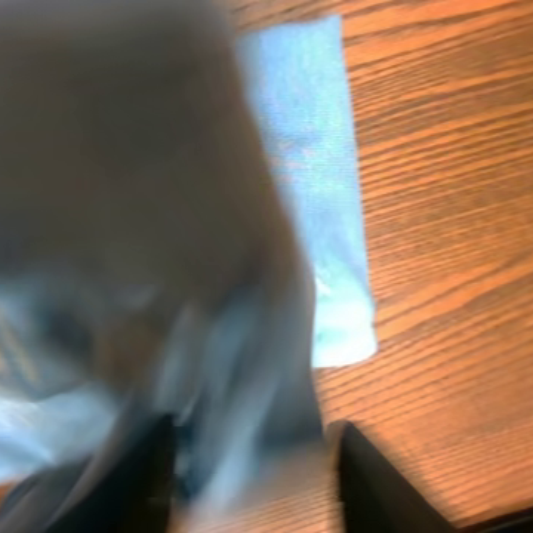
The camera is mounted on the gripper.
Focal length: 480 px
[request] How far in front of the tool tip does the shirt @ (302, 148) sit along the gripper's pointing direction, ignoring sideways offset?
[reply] 0.135 meters along the approach axis.
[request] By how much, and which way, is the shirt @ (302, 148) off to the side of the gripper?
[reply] It comes to 0.019 meters right.
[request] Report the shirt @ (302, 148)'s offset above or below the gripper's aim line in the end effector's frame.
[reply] Move 0.028 meters up.
